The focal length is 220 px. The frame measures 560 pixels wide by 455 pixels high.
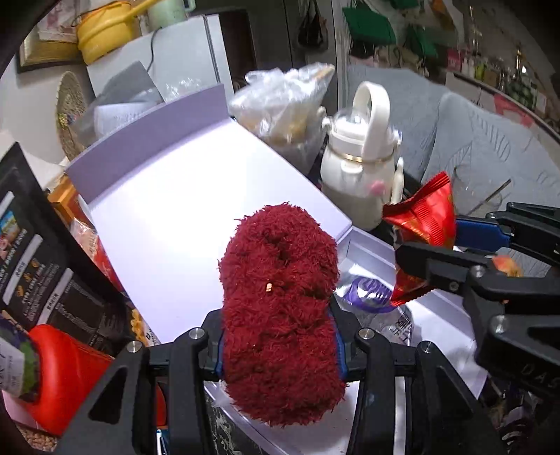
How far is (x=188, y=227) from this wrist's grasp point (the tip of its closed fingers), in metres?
0.113

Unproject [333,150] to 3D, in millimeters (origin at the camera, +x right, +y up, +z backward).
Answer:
(62, 98, -225)

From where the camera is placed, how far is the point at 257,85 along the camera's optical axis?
262 mm

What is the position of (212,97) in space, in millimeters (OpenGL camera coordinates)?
(-85, 179, -226)

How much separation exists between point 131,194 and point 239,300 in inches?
7.69

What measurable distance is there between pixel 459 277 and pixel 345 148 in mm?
182

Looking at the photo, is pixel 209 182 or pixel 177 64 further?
pixel 177 64

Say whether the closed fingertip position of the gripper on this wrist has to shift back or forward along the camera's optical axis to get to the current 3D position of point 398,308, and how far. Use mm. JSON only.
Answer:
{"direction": "forward", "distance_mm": 42}

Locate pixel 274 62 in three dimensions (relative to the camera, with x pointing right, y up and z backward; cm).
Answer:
(-5.7, 256.3, -239.5)

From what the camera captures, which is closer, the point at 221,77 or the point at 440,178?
the point at 440,178

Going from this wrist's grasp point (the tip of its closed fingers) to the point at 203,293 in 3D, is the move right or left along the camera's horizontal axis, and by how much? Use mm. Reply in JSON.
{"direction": "left", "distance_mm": 63}

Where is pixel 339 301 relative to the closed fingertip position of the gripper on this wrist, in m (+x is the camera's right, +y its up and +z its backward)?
(0.059, -0.028, -0.067)

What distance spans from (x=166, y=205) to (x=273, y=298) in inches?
6.64

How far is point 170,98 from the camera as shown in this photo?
390 millimetres

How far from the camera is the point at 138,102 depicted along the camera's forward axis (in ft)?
0.814

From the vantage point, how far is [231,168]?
0.743ft

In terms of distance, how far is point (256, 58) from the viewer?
258.5 centimetres

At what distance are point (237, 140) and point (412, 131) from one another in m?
0.582

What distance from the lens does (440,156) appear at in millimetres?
358

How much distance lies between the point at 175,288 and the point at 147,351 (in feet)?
0.362

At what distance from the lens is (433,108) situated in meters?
0.427

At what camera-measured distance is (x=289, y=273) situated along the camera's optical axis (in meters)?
0.087

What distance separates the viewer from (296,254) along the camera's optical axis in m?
0.093

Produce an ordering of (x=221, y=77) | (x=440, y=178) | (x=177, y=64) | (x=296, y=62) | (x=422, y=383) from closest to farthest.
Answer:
(x=422, y=383) < (x=440, y=178) < (x=177, y=64) < (x=221, y=77) < (x=296, y=62)

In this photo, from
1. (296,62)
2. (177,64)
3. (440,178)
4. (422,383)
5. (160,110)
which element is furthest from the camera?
(296,62)

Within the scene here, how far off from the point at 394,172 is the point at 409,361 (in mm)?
232

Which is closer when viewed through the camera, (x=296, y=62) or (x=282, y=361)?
(x=282, y=361)
